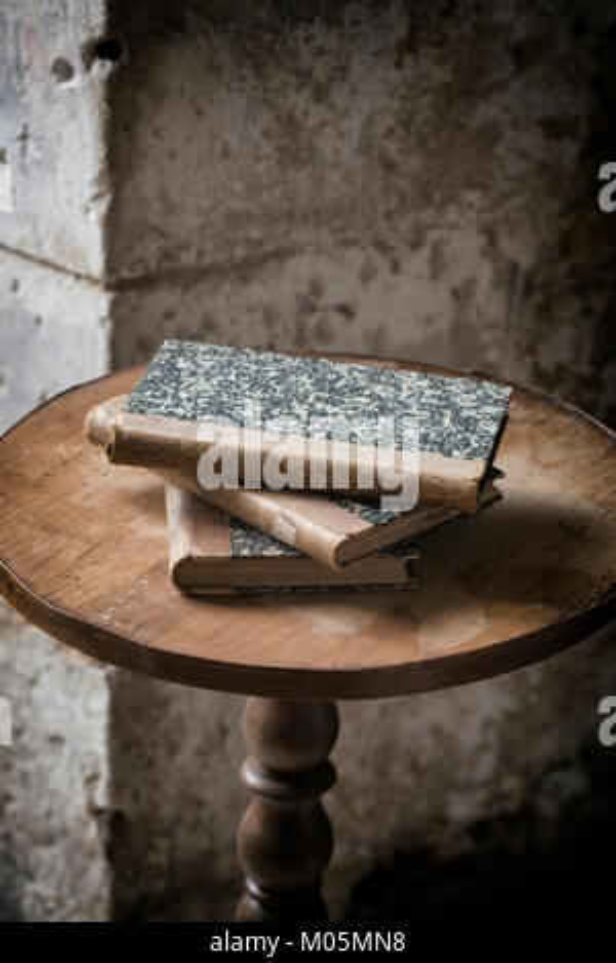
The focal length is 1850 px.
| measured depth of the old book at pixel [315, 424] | 96.9 cm |
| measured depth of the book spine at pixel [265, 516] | 94.0 cm |
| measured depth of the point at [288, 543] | 93.1 cm |
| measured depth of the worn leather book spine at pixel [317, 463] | 94.2 cm |
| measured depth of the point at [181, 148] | 122.9 cm |
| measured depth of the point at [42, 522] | 99.3 cm |
